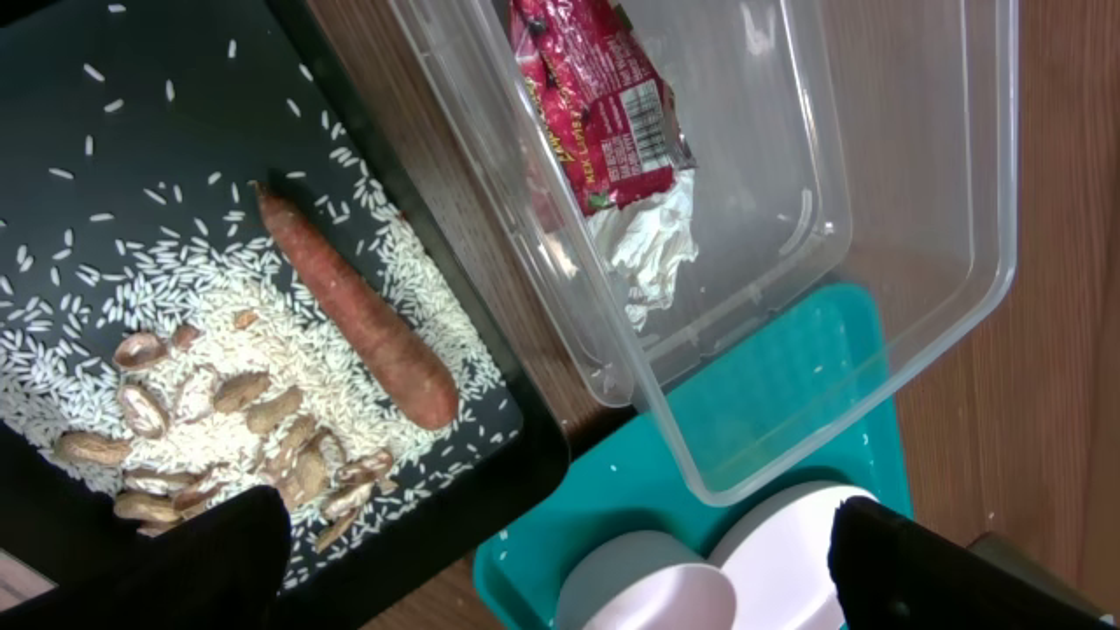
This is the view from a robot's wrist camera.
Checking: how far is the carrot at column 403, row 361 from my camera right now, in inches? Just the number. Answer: 9.6
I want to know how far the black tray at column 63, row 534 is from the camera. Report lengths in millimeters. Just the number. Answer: 227
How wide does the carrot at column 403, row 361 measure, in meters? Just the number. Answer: 0.020
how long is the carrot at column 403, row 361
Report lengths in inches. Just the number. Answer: 5.0
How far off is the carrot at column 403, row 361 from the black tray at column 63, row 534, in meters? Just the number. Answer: 0.150
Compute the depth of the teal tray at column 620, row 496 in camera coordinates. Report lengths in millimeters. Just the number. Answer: 355
